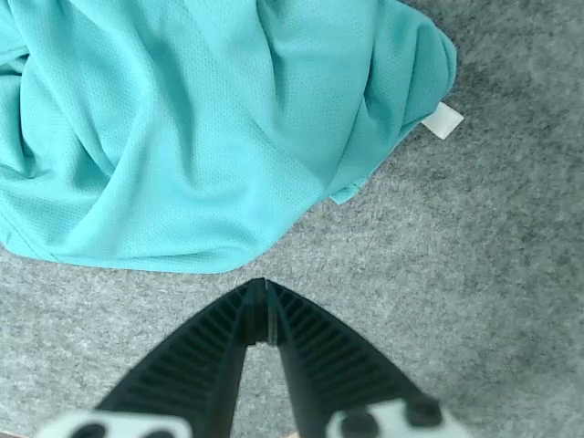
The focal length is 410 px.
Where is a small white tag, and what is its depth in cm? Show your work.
Pixel: (443, 120)
Edge pixels: (431, 131), (453, 109)
Apparent size = sqrt((453 - 431)**2 + (131 - 109)**2) = 31 px
Physical size ~ 1.3 cm
Depth = focal length * physical size / apparent size = 410 * 1.3 / 31 = 17.2 cm
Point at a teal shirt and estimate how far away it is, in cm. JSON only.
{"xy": [182, 137], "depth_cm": 16.3}
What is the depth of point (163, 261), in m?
0.201
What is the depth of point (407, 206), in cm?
20.2
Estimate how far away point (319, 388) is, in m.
0.087
